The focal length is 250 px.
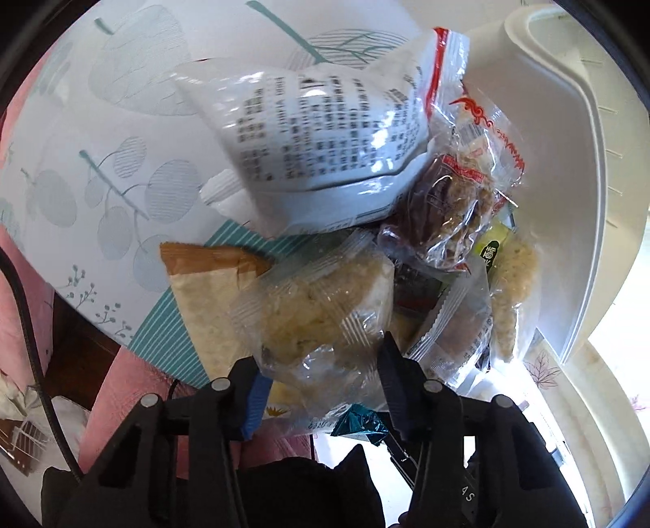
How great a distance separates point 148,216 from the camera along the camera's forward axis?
107 mm

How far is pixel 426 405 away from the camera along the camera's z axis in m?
0.070

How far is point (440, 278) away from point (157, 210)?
158 millimetres

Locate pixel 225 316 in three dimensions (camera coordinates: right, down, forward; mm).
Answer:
(-56, 23, 134)

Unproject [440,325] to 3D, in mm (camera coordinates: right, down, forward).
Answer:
(65, 27, 127)

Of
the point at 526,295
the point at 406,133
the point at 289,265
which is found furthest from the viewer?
the point at 526,295

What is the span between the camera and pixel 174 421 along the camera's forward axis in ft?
0.204

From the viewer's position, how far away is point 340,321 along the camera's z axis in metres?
0.095

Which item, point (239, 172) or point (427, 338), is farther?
point (427, 338)

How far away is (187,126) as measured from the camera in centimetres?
9.0

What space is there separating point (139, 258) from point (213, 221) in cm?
5.4

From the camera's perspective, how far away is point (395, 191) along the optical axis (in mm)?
84

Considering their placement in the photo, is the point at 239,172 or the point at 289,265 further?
the point at 289,265

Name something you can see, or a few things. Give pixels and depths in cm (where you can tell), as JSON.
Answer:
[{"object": "leaf-print tablecloth", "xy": [101, 162]}, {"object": "date-and-nut packet", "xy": [446, 215], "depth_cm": 9.1}, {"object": "large white printed bag", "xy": [321, 133], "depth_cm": 5.7}, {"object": "brown-topped packet", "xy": [203, 284], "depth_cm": 12.2}, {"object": "white tray", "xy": [569, 162]}]

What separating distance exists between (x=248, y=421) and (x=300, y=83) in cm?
9.9

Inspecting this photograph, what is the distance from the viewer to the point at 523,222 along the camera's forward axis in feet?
0.438

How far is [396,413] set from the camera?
7.6 cm

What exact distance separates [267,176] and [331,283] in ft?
0.161
